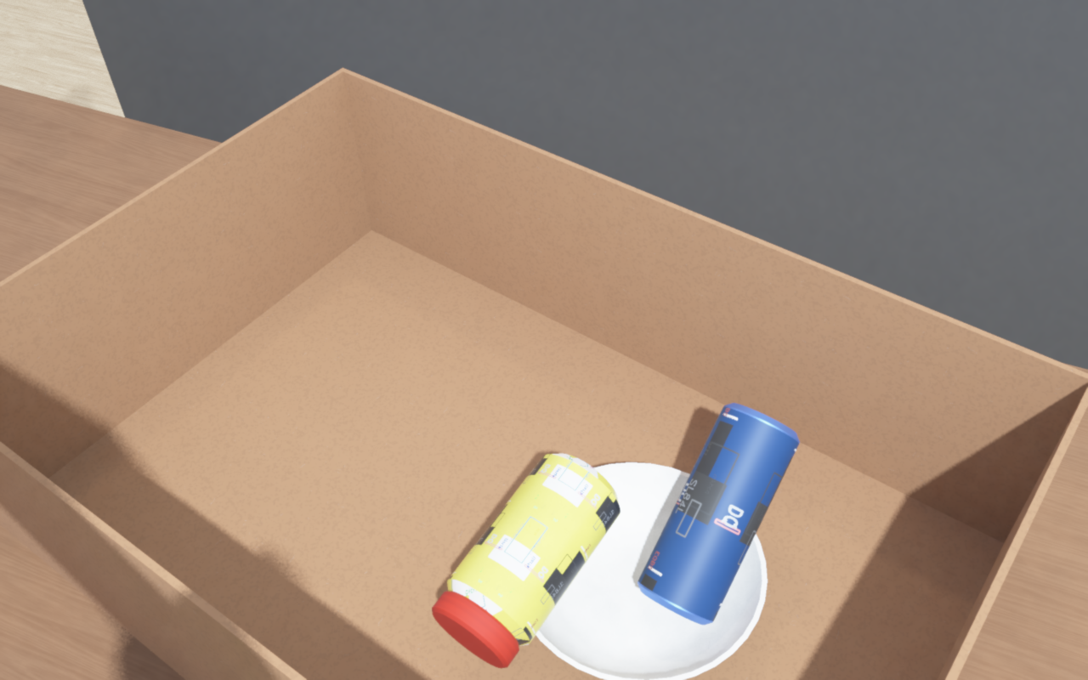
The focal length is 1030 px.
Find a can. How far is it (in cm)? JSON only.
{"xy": [718, 513], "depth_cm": 63.1}
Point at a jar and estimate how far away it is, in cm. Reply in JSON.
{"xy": [527, 558], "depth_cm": 59.4}
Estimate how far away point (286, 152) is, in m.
0.826
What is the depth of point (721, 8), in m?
1.025
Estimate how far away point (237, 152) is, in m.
0.784
